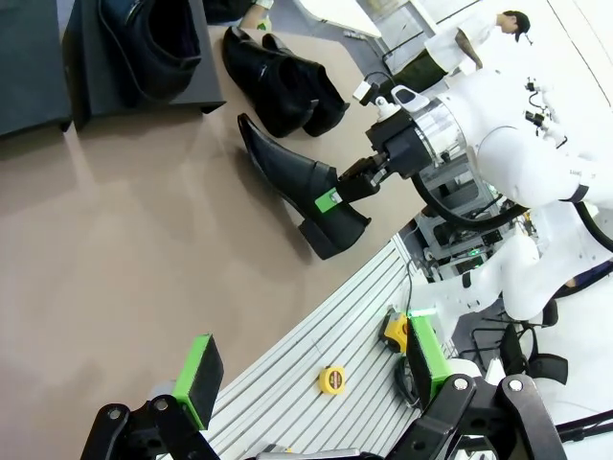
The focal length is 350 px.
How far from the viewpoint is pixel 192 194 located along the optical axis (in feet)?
1.566

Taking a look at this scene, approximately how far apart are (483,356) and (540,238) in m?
1.158

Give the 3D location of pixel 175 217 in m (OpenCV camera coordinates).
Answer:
(-0.181, -0.025, 0.448)

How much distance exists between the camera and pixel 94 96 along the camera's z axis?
33.7 centimetres

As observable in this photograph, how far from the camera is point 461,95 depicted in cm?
43.5

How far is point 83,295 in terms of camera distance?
33.0cm

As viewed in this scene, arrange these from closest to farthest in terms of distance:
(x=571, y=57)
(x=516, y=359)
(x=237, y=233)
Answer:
(x=237, y=233), (x=516, y=359), (x=571, y=57)

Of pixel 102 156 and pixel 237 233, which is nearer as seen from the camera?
pixel 102 156

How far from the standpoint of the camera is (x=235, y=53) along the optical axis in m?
0.598

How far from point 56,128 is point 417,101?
49.7 centimetres

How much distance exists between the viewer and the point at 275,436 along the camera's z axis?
574mm

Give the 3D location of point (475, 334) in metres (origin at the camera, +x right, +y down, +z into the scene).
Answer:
(1.568, 0.935, 2.952)

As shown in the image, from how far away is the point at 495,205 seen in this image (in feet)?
7.886

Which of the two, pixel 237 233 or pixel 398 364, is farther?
pixel 398 364

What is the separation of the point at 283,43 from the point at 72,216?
24.99 inches

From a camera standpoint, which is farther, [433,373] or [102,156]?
[102,156]

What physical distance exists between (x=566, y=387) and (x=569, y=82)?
120.63 inches

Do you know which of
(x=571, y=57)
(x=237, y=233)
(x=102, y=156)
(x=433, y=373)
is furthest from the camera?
(x=571, y=57)

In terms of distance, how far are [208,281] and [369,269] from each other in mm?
566

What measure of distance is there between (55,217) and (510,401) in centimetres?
43.8

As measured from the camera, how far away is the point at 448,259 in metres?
2.834

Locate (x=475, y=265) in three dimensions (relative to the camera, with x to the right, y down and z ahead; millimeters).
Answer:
(1417, 257, 2744)

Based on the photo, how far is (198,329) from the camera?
1.365 ft
